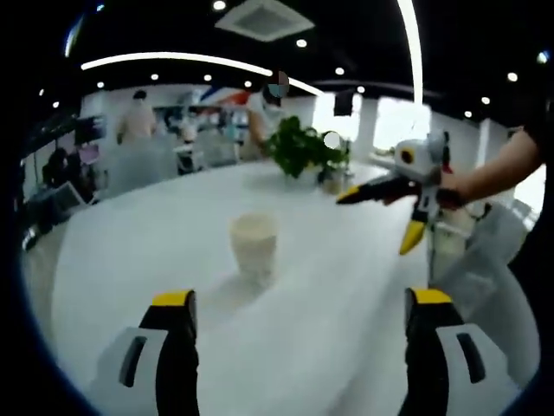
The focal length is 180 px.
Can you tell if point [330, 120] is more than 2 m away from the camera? Yes
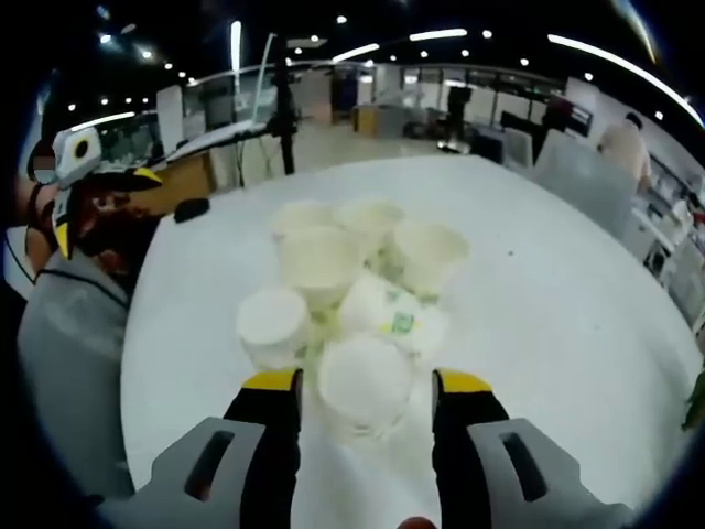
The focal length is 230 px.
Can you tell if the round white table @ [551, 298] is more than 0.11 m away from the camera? Yes
